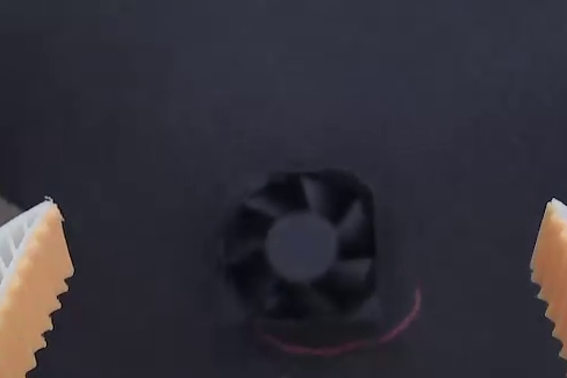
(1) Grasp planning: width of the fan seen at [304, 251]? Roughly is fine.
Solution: Approximately 9cm.
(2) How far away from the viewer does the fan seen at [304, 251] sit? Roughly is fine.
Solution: 37cm.
